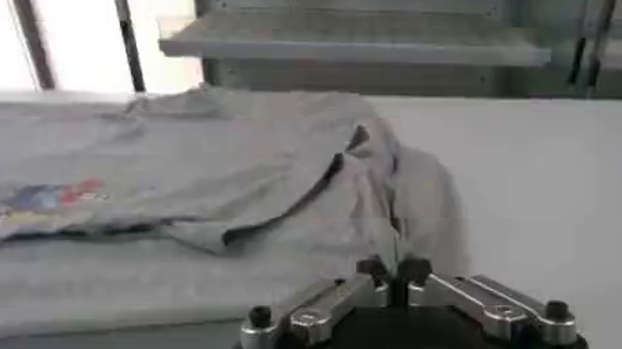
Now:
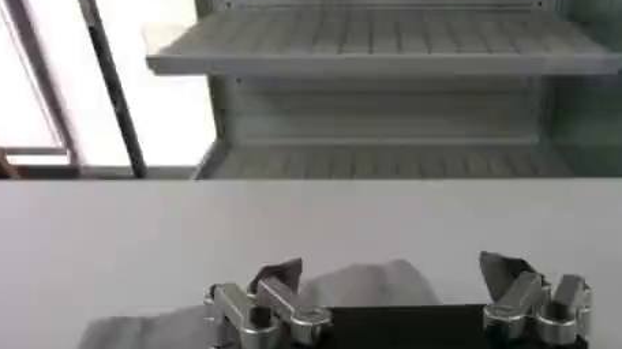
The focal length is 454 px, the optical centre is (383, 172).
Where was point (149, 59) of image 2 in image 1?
[161, 41]
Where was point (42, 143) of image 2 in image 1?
hidden
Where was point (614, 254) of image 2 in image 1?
[496, 128]
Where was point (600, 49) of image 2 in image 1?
[531, 47]
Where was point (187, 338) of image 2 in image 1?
[248, 149]
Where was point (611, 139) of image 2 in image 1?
hidden
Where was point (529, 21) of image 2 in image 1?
[479, 26]
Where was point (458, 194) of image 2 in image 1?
[407, 103]
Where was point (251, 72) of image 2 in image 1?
[249, 55]
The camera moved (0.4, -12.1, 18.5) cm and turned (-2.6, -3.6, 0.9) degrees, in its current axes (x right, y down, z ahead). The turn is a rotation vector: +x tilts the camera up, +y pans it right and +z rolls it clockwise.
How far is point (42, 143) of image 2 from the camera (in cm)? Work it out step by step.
In image 1: hidden, so can't triangulate
Depth ~ 168.8 cm
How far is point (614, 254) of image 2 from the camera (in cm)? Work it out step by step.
In image 1: (496, 128)
Lens distortion: small
Without the rotation = (496, 128) rotated by (2.6, 3.6, -0.9) degrees = (527, 104)
Parallax in y = 104 - 254 = -150 px
Pixels from centre = 104 - 172 = -68 px
Depth = (focal length * move down - pixels from centre * move ahead) / parallax = (454 * (-12.1) - (-68) * 18.5) / (-150) = (-5493.4 - (-1258)) / (-150) = -4235.4 / (-150) = 28.2 cm
